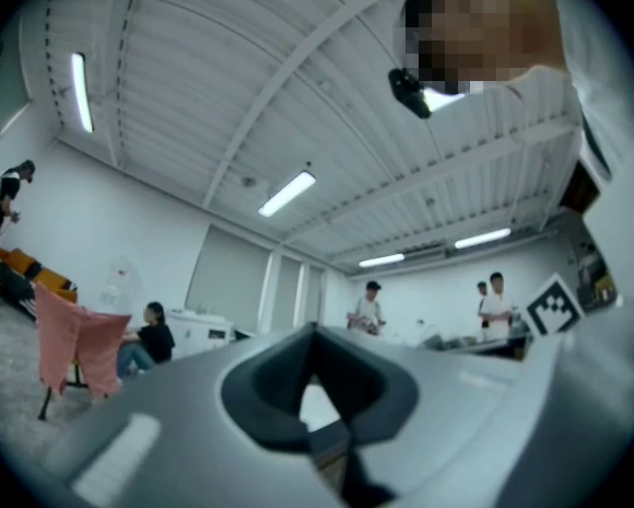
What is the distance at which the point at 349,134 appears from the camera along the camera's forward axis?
1.519m

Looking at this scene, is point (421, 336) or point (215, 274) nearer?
point (215, 274)

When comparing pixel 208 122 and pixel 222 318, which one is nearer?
pixel 208 122

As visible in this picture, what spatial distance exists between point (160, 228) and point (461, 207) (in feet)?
17.413

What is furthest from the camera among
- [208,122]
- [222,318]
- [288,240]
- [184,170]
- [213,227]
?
[288,240]

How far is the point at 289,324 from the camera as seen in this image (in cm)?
388.9

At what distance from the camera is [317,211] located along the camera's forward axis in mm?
2963

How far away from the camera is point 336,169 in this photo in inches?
79.16

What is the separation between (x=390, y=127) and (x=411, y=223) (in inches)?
81.87

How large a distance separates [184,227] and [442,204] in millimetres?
4576

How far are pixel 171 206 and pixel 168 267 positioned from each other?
3.712 ft

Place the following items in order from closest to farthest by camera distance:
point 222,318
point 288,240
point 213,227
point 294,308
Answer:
point 222,318 < point 213,227 < point 288,240 < point 294,308

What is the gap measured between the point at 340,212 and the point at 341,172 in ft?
2.563

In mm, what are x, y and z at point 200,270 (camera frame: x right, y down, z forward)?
(-2151, 334, 2650)

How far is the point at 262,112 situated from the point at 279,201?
1.140 m

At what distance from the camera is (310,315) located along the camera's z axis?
4.415 m

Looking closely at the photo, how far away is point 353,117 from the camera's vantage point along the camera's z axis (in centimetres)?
133.5

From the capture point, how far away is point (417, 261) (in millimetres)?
4084

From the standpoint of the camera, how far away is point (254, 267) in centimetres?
350.0

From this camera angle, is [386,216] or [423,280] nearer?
[386,216]

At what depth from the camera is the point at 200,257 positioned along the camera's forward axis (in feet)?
8.832

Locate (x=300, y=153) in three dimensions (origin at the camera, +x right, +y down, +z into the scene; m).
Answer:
(-0.204, -1.237, 1.818)

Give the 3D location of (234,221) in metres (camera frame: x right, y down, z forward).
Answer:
(-1.672, -0.647, 3.064)
